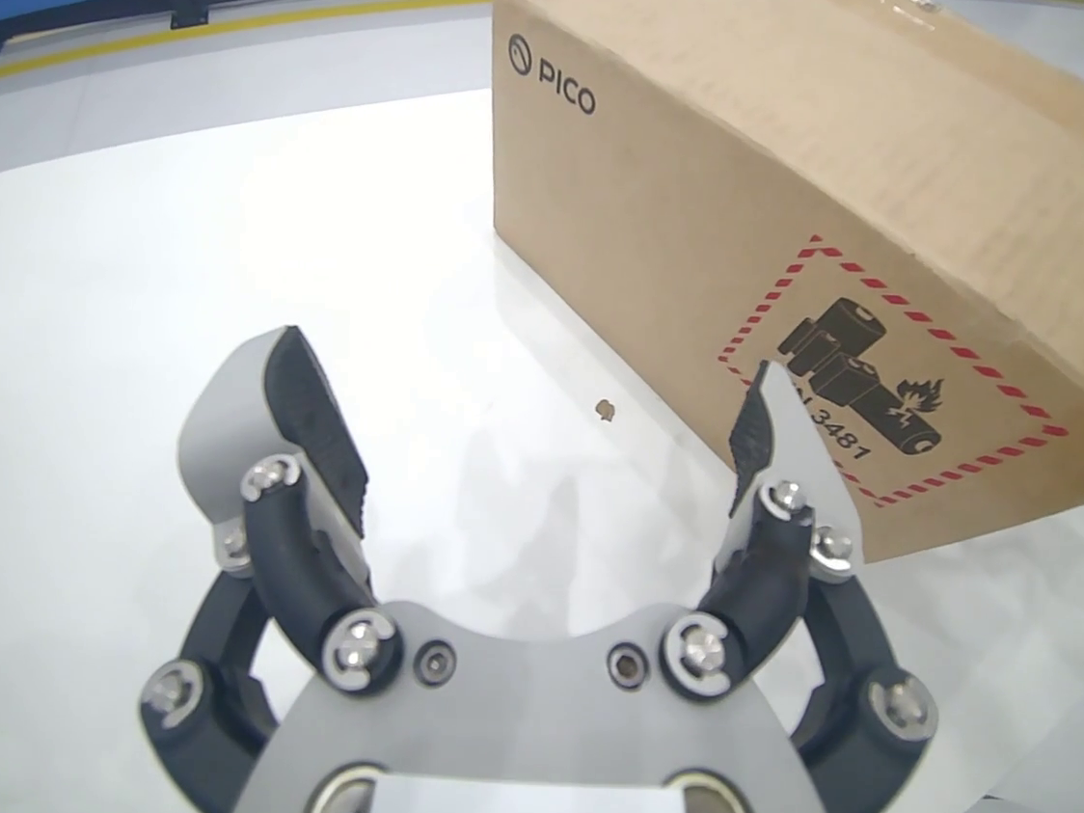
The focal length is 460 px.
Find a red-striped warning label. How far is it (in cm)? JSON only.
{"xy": [892, 399], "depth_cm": 16.3}
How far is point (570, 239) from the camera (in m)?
0.271
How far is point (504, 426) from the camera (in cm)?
26.6
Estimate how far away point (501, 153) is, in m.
0.280
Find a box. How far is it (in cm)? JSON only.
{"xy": [770, 216], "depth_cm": 16.6}
